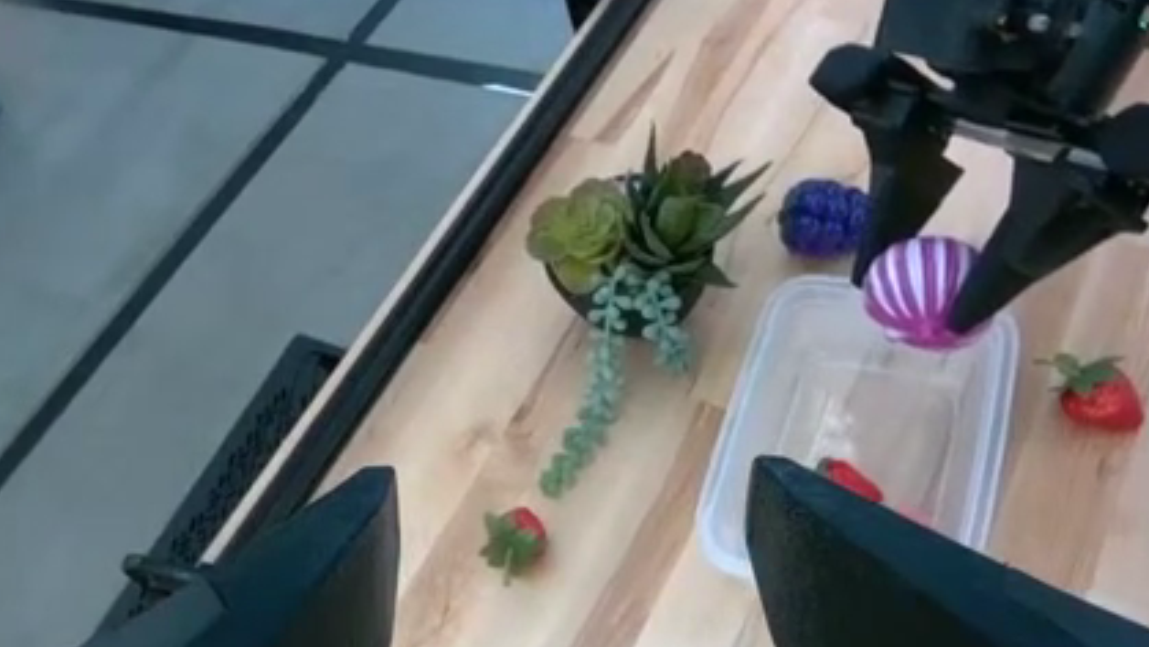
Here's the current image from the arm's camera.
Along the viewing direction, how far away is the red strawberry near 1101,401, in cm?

roughly 42.5 centimetres

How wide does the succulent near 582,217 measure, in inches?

roughly 2.3 inches

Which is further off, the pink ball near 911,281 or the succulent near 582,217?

the succulent

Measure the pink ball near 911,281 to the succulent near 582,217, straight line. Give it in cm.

roughly 19.0 centimetres

